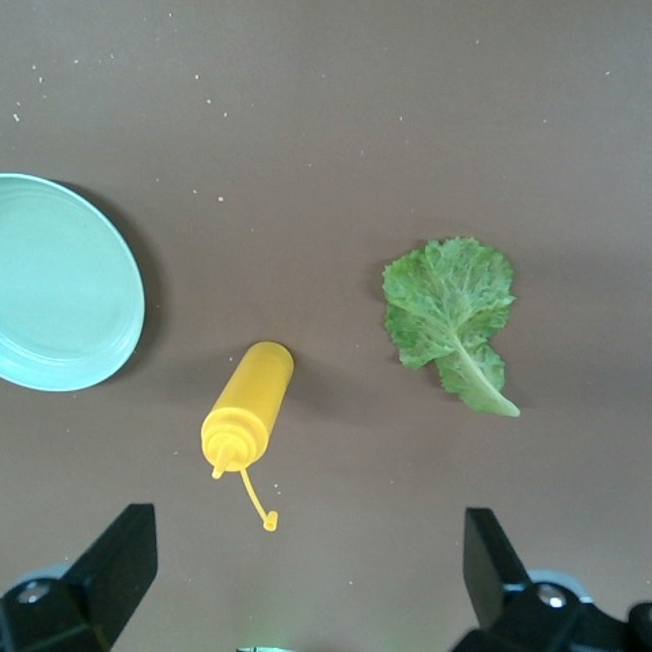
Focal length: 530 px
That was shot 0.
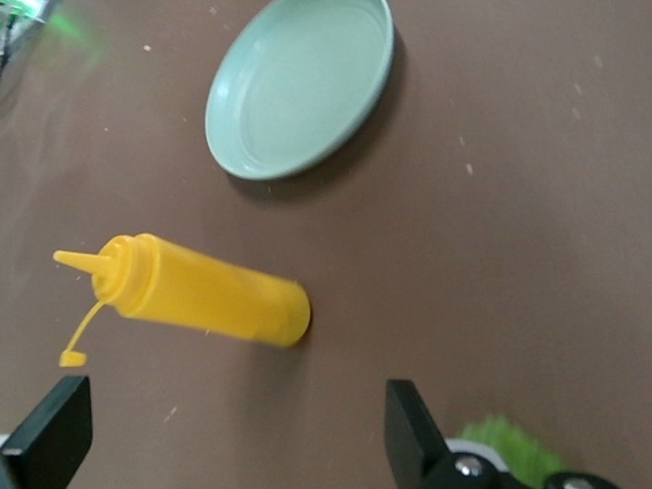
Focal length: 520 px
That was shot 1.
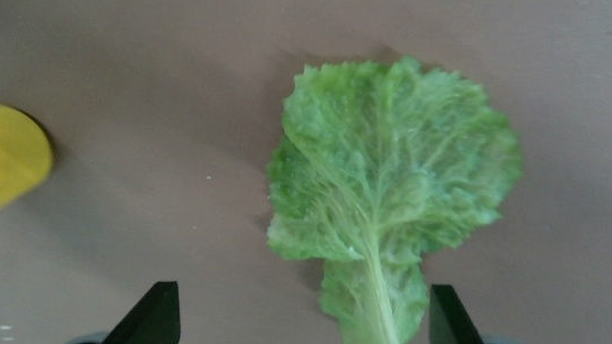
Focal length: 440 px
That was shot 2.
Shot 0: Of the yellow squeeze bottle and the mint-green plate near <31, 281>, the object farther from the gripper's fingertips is the mint-green plate.
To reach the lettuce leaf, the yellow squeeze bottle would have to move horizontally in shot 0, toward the right.
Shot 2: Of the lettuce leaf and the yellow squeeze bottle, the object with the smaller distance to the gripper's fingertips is the lettuce leaf.
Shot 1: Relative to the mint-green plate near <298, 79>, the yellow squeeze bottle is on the left in the image.
